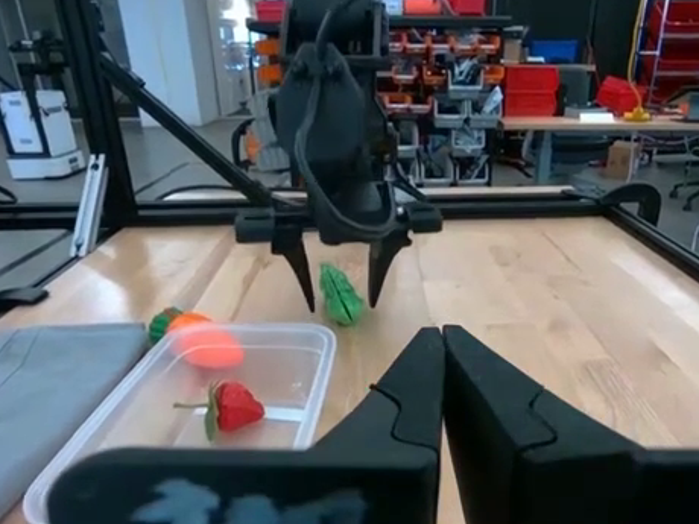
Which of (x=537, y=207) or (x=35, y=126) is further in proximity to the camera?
(x=35, y=126)

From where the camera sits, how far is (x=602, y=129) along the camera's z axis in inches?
76.63

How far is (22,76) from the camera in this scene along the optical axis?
350.8 cm

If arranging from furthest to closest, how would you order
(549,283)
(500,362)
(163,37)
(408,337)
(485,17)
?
(163,37)
(485,17)
(549,283)
(408,337)
(500,362)

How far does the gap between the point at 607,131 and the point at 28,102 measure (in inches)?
141.44

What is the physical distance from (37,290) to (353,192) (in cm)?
37.5

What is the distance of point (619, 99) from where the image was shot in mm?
2019

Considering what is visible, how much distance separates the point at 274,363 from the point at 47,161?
390.7 cm

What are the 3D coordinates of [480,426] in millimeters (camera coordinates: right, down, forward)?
(19, 24, 71)

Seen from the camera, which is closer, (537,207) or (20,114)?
(537,207)

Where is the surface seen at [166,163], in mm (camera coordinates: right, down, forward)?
(-1272, -694, 3594)

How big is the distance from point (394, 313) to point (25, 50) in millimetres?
3953

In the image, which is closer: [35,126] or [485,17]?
[485,17]

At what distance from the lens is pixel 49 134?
3566 mm

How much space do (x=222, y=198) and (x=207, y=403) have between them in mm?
454

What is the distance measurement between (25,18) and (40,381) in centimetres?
455.6

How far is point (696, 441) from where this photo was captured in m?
0.289

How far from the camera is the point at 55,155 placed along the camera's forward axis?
360.9 centimetres

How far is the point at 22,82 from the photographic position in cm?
352.2

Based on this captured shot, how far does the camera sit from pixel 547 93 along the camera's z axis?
2039 millimetres

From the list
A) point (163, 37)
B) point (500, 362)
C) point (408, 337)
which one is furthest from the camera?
point (163, 37)

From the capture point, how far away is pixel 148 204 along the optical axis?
0.750 meters

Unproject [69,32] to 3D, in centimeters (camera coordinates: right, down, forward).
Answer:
(-33.4, -27.5, 62.1)
